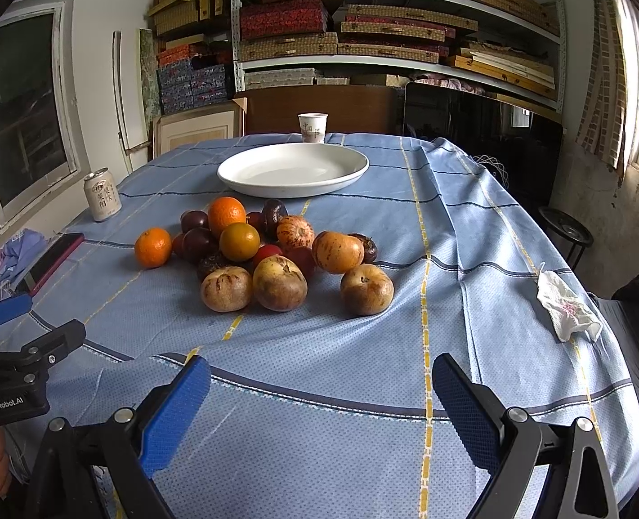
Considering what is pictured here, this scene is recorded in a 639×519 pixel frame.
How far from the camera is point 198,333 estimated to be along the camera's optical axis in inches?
7.74

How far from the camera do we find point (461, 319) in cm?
20.9

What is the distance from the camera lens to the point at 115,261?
29.7 centimetres

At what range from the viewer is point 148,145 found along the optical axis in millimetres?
1474

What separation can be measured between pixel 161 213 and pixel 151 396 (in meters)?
0.405

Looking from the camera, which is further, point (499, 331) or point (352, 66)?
point (352, 66)

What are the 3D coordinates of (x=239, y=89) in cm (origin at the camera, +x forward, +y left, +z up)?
(135.1, 46.1, 99.8)

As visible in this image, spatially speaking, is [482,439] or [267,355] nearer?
[482,439]

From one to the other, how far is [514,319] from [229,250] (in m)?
0.271

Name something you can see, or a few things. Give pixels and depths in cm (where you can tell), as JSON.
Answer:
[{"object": "crumpled tissue", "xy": [566, 308]}, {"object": "plate", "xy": [292, 168], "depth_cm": 51.2}]

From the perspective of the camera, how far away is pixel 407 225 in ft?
1.123

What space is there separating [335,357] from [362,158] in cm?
38.4

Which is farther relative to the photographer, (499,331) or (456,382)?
(499,331)

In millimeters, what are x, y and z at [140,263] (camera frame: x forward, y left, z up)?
(269, 204, -1)

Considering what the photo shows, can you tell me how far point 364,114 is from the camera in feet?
4.335

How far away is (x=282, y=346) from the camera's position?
185mm

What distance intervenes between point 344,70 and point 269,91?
1.453ft

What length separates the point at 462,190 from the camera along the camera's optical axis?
17.23 inches
